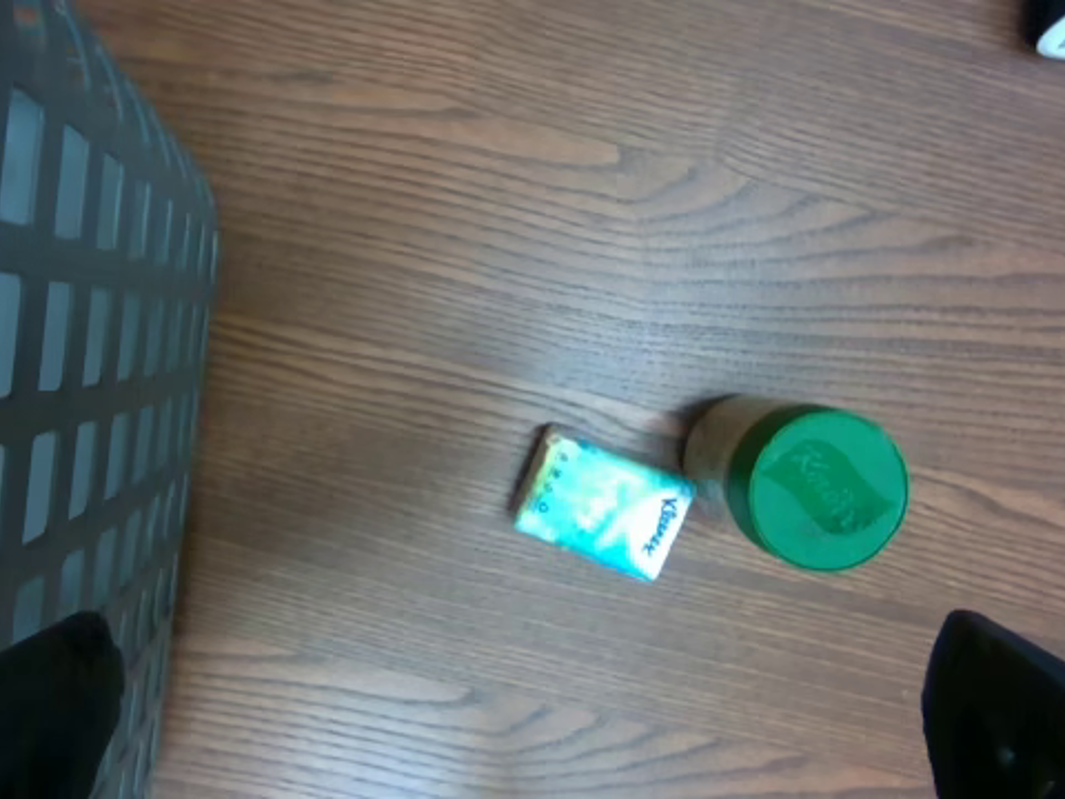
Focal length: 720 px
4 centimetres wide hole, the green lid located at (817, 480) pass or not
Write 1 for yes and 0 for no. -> 0
